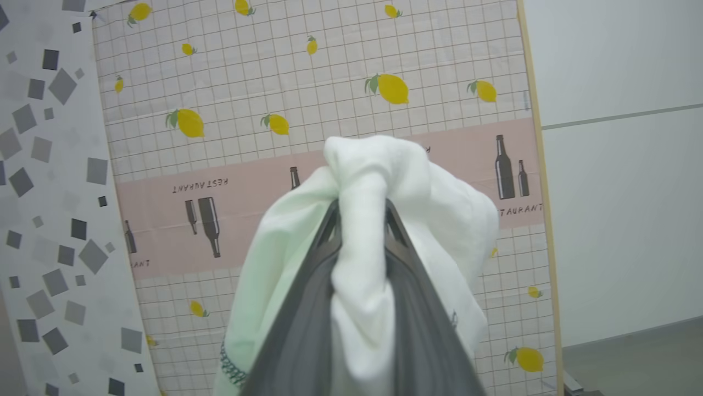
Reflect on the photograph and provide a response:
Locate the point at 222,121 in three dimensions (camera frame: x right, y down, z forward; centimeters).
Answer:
(-36.7, -19.0, 76.3)

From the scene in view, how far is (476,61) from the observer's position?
73.3 centimetres

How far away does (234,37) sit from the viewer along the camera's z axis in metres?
0.744

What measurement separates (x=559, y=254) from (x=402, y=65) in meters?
0.869

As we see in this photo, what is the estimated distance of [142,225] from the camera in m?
0.791

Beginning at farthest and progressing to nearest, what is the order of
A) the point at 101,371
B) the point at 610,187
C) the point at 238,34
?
the point at 610,187
the point at 101,371
the point at 238,34

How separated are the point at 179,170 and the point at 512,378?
46.22 inches

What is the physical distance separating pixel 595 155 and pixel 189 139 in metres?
1.353

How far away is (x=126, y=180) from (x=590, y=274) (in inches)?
63.18

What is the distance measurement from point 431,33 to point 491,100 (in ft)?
0.812

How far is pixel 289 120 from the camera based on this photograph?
2.486ft

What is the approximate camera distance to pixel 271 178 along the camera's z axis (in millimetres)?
769

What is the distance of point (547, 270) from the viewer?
0.763 meters

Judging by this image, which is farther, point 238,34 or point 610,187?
point 610,187

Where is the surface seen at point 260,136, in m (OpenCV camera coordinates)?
(-0.256, -0.147, 0.763)

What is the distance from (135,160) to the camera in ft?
2.552

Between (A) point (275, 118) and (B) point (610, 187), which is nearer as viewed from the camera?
(A) point (275, 118)

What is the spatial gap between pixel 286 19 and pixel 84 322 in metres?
1.144

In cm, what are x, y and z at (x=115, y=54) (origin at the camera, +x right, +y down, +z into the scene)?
(-69.1, -39.2, 75.6)

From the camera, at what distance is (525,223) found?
761mm

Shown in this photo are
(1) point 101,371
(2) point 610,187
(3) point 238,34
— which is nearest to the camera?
(3) point 238,34

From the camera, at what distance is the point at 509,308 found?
2.537 feet
